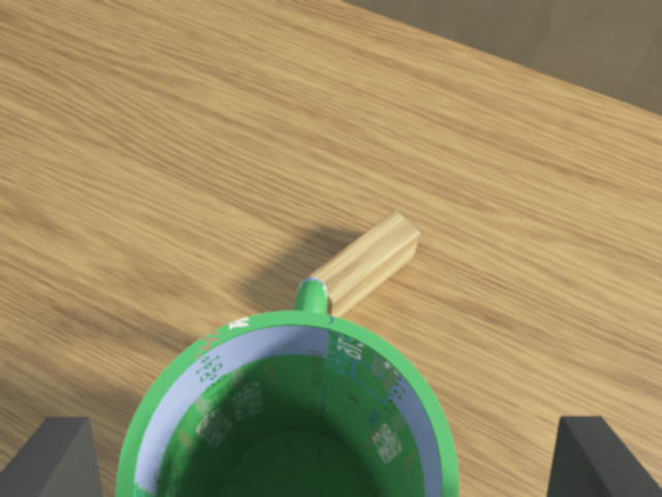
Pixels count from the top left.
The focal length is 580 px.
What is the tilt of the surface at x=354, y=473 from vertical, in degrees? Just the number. 90
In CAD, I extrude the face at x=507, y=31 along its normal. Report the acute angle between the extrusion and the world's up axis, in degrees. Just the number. 90
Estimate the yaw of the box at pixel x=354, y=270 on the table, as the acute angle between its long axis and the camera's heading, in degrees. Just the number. 45
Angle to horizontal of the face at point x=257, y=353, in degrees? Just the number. 90
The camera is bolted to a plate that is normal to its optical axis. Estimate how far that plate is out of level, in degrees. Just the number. 30
